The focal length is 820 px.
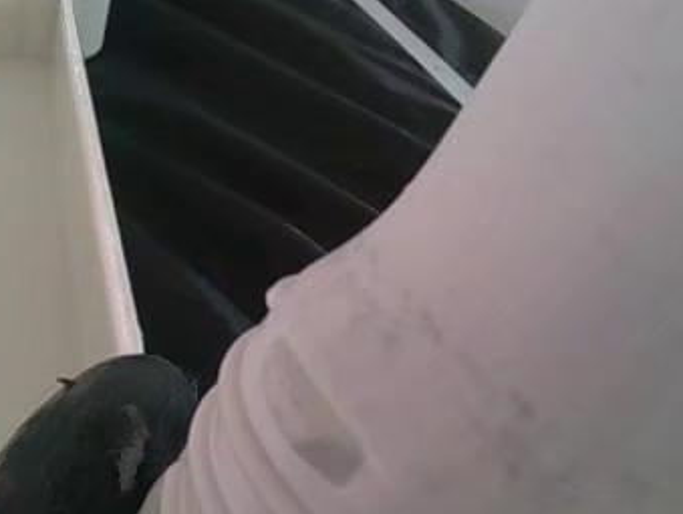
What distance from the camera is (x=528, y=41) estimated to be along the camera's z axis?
65 millimetres

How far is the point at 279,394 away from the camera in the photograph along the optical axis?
2.39 inches

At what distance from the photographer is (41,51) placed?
259 millimetres

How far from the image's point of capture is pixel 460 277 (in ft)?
0.190

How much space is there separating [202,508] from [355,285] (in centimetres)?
2.0

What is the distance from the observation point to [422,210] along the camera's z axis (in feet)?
0.202

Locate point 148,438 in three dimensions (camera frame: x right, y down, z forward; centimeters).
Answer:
(-1.7, 1.6, 6.9)

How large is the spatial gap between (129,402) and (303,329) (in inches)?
0.78

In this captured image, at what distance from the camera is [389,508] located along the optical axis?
0.177 feet

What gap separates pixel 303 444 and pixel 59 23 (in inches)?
8.83

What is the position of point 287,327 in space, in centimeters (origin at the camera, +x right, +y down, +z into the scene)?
(-0.4, 0.6, 6.4)

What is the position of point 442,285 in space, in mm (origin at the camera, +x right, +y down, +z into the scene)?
(7, 2, 58)

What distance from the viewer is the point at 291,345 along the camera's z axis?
0.206 feet

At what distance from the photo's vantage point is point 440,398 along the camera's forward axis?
2.20 inches

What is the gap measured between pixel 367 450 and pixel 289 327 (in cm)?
1.3

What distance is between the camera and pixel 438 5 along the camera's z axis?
1.809 feet
